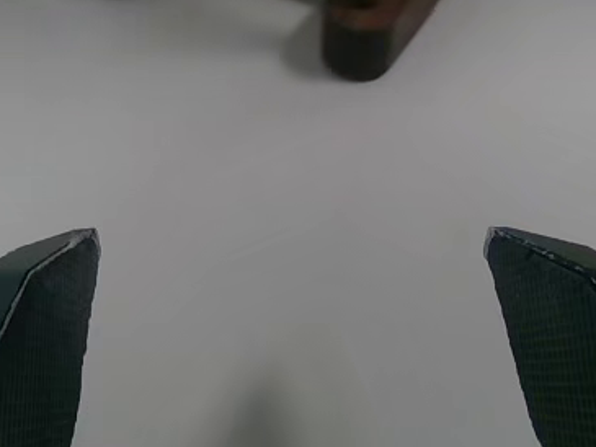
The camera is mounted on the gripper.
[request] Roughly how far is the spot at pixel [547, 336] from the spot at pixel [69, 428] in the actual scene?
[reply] 0.065m
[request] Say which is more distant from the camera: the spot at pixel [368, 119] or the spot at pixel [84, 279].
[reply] the spot at pixel [368, 119]
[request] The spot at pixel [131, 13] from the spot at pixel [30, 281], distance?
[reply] 0.174m
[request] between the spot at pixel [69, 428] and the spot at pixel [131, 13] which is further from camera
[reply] the spot at pixel [131, 13]
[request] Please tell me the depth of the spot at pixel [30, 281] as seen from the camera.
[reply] 0.073m
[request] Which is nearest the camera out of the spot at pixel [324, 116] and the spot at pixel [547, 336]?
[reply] the spot at pixel [547, 336]
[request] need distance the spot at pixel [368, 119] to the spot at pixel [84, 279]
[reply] 0.118m
